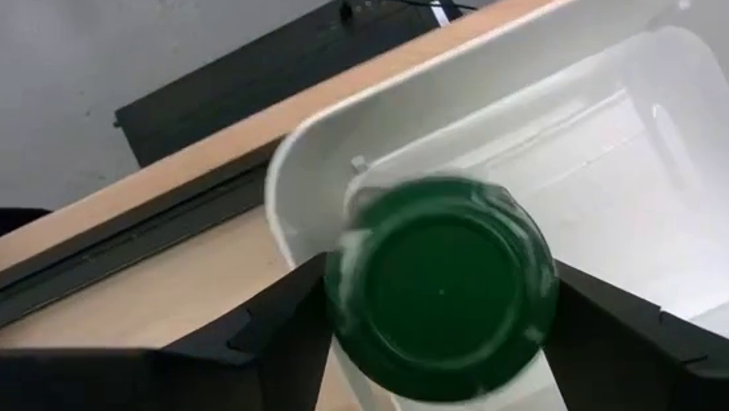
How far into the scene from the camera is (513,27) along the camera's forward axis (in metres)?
0.113

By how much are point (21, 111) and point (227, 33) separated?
564mm

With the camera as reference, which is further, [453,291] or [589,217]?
[589,217]

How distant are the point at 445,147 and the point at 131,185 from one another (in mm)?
139

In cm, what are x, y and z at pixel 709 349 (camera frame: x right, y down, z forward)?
(4.9, 2.1, 5.8)

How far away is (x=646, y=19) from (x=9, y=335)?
0.318 metres

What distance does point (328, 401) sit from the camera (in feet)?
0.641

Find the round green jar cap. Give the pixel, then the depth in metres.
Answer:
(440, 287), 0.080 metres

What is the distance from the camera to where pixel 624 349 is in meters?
0.066

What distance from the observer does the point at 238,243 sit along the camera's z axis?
19.7cm

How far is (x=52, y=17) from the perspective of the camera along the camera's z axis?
43.36 inches

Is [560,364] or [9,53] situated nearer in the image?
[560,364]

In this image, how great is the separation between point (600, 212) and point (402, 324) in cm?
14.1

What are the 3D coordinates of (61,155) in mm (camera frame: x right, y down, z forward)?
(-763, -127, 1103)

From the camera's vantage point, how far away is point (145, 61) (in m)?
1.081

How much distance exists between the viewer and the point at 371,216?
3.30 inches

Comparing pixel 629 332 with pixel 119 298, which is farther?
pixel 119 298

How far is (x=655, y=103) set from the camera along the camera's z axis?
0.584ft
